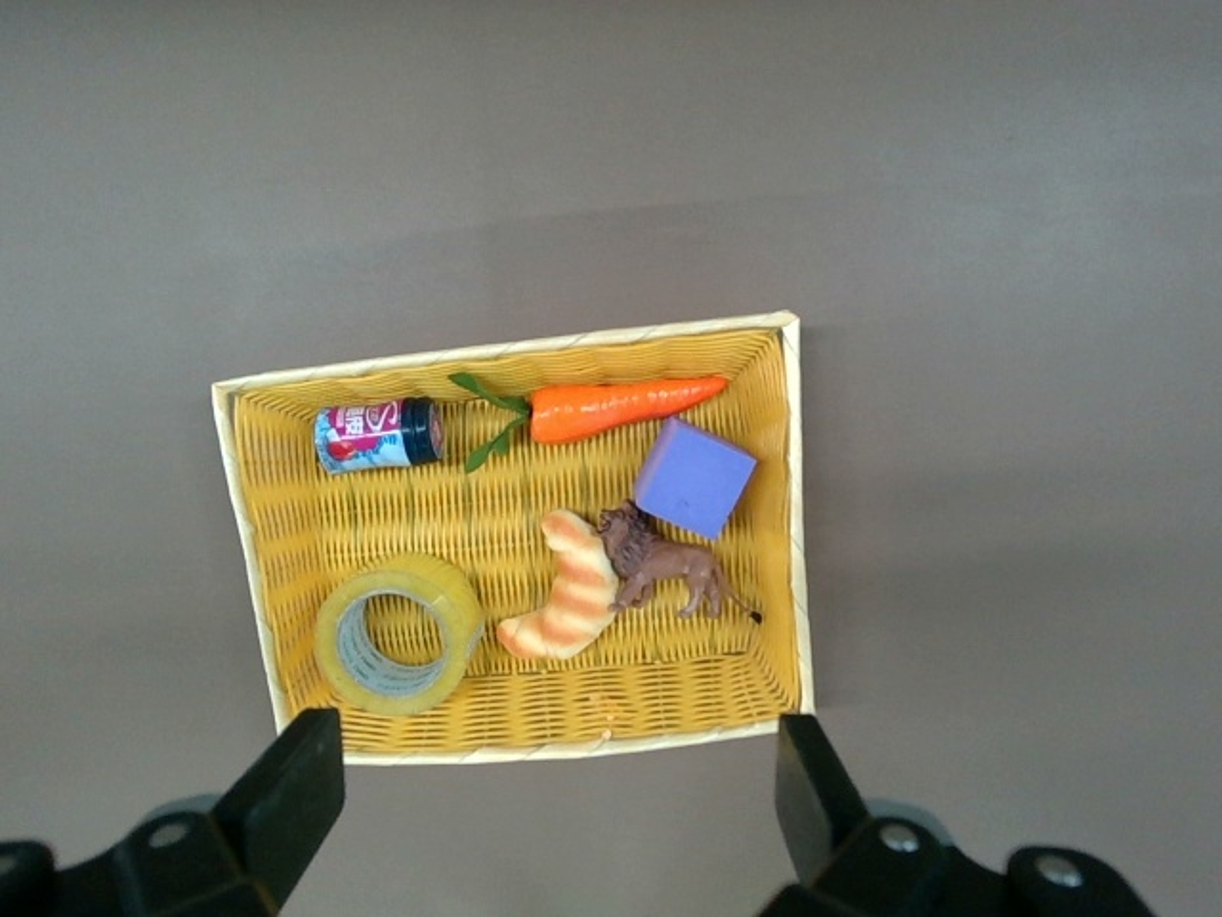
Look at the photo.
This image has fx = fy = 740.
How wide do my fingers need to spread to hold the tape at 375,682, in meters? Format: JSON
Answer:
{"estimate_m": 0.12}
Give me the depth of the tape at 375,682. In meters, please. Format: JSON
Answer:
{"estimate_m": 0.54}
